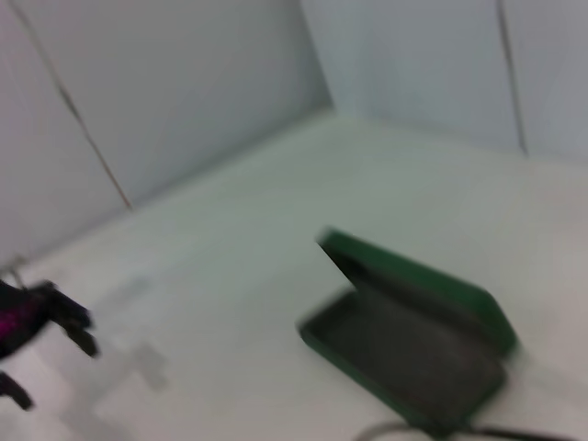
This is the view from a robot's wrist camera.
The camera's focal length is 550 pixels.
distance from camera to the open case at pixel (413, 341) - 40.6 cm.
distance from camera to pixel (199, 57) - 79.7 cm.
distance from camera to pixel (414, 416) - 35.8 cm.
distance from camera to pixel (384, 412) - 37.8 cm.
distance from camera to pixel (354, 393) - 40.0 cm.
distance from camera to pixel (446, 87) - 62.7 cm.
